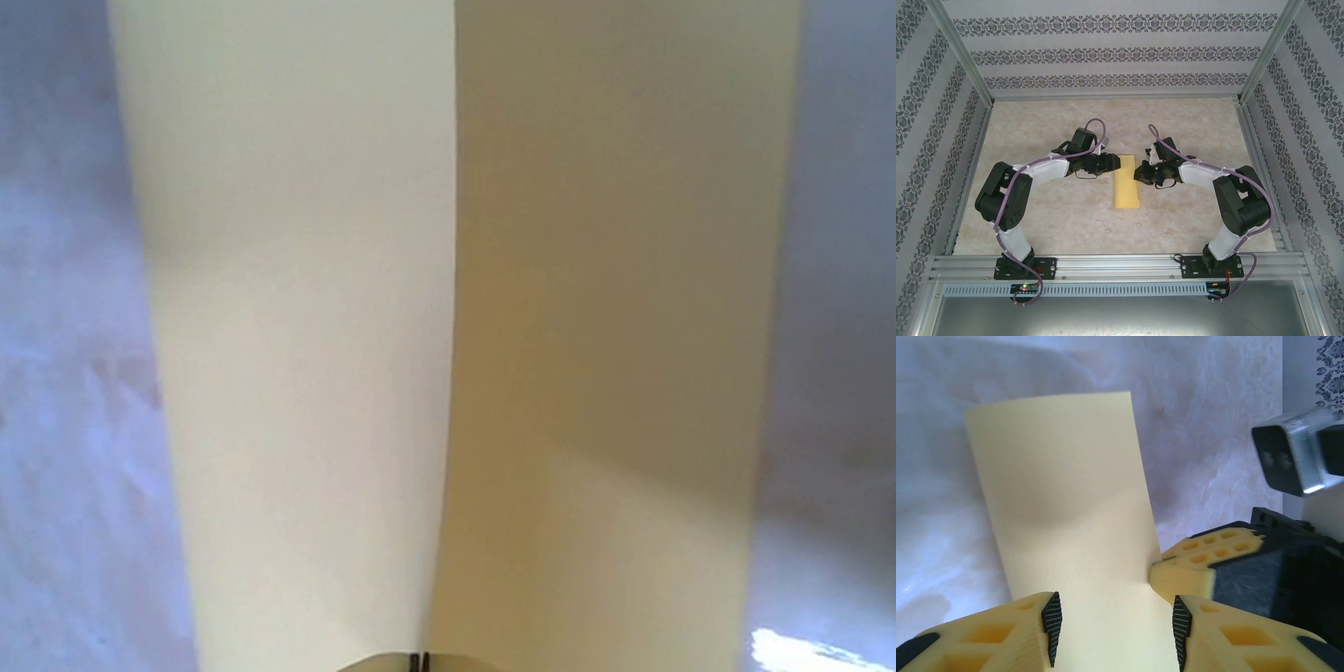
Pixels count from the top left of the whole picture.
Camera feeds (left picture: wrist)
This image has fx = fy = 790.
What distance separates the paper at x=297, y=273 from the camera in millimeters? Just the number. Answer: 161
How do the point at x=225, y=83 and the point at x=213, y=587 compare, which is closer to the camera? Answer: point at x=225, y=83
Judging by depth only, is the point at x=361, y=167 nearer to the viewer than the point at x=603, y=216? Answer: no
Could you tell me how far apart the point at x=208, y=620 and the paper at x=297, y=273 really are in millimeters? Just the number. Answer: 108
